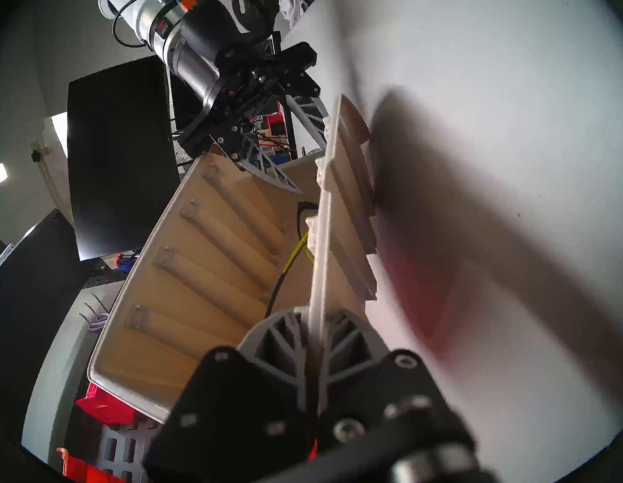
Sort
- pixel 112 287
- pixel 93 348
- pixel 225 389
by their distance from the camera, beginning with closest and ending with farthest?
1. pixel 225 389
2. pixel 93 348
3. pixel 112 287

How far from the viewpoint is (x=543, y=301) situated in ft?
0.30

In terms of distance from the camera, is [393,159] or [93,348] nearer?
[393,159]

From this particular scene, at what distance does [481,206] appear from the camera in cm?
11.8

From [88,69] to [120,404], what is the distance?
285.1 cm

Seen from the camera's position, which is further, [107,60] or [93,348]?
[107,60]

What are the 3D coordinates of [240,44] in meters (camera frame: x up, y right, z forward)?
(0.141, -0.051, 0.165)

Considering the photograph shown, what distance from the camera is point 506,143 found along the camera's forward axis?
94 mm

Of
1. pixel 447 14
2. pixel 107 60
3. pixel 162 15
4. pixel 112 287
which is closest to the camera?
pixel 447 14

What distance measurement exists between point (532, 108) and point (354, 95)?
0.668ft

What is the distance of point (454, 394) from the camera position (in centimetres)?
17.4

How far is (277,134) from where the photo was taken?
1.07 m

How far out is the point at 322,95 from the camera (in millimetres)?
369

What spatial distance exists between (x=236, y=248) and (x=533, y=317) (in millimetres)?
229

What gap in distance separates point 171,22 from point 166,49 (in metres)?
0.02

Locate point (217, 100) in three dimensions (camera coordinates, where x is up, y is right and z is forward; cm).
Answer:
(11.4, -7.7, 19.6)

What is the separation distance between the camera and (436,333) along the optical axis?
189 millimetres

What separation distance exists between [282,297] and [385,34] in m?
0.24

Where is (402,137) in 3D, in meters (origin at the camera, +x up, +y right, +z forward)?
(0.075, 0.066, 0.179)

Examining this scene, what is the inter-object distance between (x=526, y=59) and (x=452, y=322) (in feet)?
0.50

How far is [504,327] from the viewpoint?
4.59 inches

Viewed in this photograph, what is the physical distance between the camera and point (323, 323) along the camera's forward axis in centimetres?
9.8

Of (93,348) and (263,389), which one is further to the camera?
(93,348)
